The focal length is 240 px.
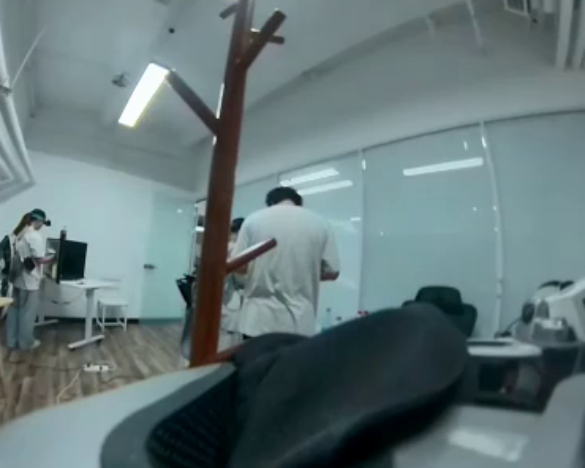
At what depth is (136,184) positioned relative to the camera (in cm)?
358.9

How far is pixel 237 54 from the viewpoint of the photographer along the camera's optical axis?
303mm

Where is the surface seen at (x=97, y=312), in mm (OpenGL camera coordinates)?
(-3023, -1238, -2819)

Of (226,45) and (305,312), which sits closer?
(305,312)

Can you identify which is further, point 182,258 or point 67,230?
point 182,258

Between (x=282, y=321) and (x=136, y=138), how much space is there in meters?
4.31

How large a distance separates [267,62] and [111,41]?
1.85 meters

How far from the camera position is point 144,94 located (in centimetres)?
207.4

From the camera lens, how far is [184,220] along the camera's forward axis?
4274mm

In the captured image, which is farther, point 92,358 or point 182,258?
point 182,258

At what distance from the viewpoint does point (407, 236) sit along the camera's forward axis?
7.069 ft

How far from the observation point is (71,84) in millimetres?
2114

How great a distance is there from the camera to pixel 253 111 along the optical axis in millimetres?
3694

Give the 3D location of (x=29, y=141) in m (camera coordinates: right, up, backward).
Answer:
(-3.880, 1.570, -2.153)

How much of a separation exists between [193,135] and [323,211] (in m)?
3.01

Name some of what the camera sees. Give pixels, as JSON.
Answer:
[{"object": "cloth", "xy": [343, 388]}]

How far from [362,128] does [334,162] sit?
484mm

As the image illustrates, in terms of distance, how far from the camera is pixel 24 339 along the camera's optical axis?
1406 mm
